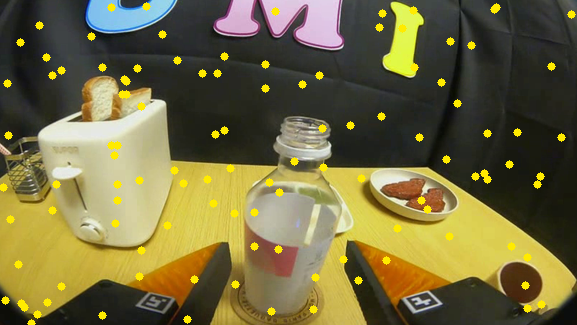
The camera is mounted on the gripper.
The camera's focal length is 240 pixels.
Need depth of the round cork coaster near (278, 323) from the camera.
16.9 cm
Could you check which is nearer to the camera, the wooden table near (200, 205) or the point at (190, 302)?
the point at (190, 302)
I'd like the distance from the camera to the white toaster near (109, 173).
17.7 cm
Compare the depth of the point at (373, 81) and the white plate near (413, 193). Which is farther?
the point at (373, 81)
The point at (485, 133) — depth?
71.8 cm
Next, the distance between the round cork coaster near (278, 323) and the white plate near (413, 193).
38.0 cm
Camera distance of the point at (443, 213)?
34.6 cm
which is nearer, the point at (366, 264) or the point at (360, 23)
the point at (366, 264)
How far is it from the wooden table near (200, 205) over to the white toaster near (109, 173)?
18.4 cm
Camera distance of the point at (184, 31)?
42.6 cm
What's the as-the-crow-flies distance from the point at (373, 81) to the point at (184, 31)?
55.1 cm
